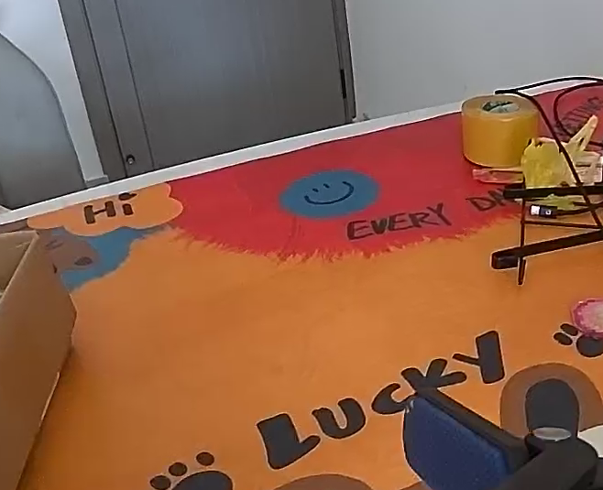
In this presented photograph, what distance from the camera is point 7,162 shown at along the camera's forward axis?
106.4 centimetres

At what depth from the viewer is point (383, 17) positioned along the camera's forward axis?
184.5 cm

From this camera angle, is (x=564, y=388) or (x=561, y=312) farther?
(x=561, y=312)

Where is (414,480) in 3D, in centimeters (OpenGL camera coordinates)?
(6.7, -13.1, -36.7)

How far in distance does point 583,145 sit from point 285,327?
31.9 cm

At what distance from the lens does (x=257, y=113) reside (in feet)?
7.313

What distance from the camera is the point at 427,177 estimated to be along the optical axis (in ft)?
2.137

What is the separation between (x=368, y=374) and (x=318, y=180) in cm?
26.9

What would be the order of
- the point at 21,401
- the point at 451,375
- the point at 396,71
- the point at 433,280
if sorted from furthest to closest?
1. the point at 396,71
2. the point at 433,280
3. the point at 451,375
4. the point at 21,401

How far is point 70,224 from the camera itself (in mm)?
652

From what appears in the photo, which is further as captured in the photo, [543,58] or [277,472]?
[543,58]

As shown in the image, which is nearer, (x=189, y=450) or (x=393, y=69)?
(x=189, y=450)

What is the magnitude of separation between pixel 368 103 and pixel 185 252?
1.668 m

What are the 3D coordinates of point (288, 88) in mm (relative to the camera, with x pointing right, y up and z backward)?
(-37, 513, -2217)

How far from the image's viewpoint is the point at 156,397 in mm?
440

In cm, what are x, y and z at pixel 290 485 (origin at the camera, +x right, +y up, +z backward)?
(-0.3, -13.6, -37.3)

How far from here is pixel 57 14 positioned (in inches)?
73.21

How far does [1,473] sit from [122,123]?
6.145ft

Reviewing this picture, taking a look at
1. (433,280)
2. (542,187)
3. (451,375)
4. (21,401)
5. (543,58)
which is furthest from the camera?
(543,58)

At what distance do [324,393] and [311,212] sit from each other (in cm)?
22.5

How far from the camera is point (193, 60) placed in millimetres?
2073

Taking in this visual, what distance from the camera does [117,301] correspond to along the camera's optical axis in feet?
1.756

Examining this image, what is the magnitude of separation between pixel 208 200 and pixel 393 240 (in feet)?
0.637
